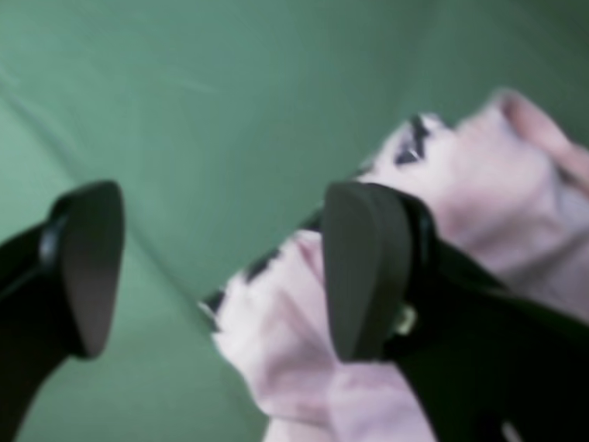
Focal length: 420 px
Point x=333, y=54 or point x=359, y=433, which one's closer? It's point x=359, y=433.
is the camera less than 50 cm away from point x=39, y=115 Yes
Compute the depth of point x=1, y=100 in camera coordinates. Answer in centimetres. A rough figure will do. About 25 cm from the camera.
depth from camera for point x=292, y=180
Answer in centimetres. A rough figure will do. Maybe 25 cm.
Point x=285, y=315 — depth? Answer in centimetres. A rough figure will do. I'd estimate 22 cm.
does point x=223, y=48 exceed 57 cm in distance from the camera No
Report the point-to-point distance between point x=39, y=115 and point x=292, y=180. Answer in centimetres. A rough figure will do. Around 17 cm.
